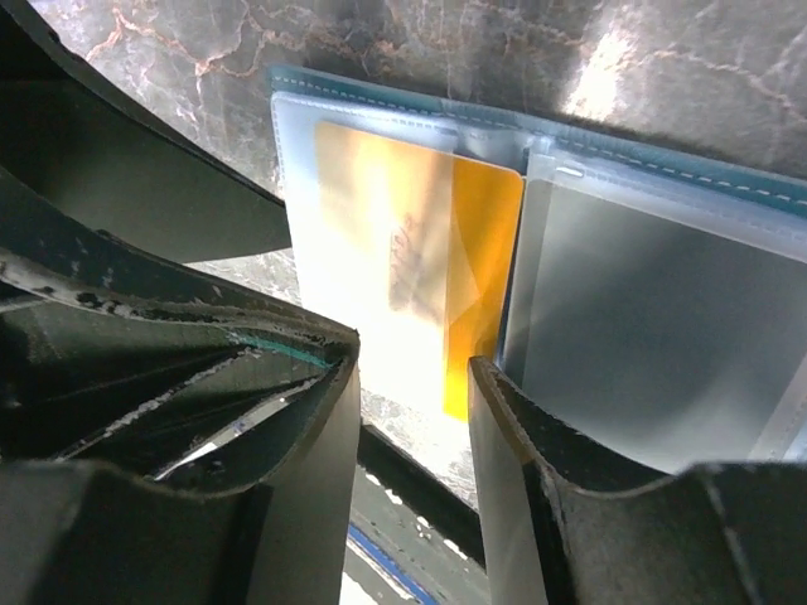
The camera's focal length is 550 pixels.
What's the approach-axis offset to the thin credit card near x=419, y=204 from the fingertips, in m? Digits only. 0.020
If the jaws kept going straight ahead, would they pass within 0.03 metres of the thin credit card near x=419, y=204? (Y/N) N
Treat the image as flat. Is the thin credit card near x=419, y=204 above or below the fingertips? above
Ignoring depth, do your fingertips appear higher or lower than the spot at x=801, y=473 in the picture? higher
